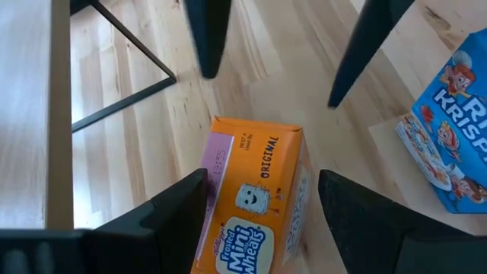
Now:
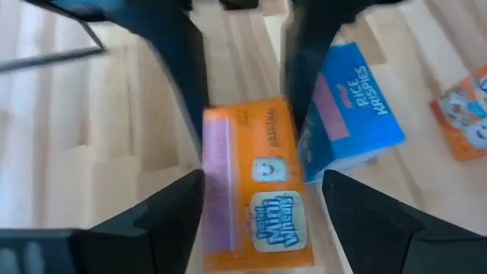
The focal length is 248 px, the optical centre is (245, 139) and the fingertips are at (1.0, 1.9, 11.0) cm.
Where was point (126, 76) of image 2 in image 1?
[203, 102]
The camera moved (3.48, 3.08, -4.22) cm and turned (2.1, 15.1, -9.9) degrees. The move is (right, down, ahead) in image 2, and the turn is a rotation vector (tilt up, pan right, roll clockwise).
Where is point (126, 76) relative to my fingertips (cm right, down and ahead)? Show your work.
In image 1: (203, 102)
Lens distortion: small
Without the rotation = (203, 102) rotated by (-2.1, -15.1, 9.9) degrees = (139, 96)
Parallax in y = 96 - 76 = 20 px
Pixels from centre = 96 - 139 = -43 px
Depth = (focal length * move down - pixels from centre * move ahead) / parallax = (248 * 3.08 - (-43) * (-4.22)) / 20 = (763.84 - 181.46) / 20 = 582.38 / 20 = 29.1 cm
Right of the camera ≈ -14.1 cm
Down from the camera ≈ -7.5 cm
Offset = (right, down, depth) - fingertips = (-14.1, -7.5, 29.1) - (1.0, 1.9, 11.0) = (-15.1, -9.4, 18.1) cm
If I closed now, would that point be between the fingertips? no
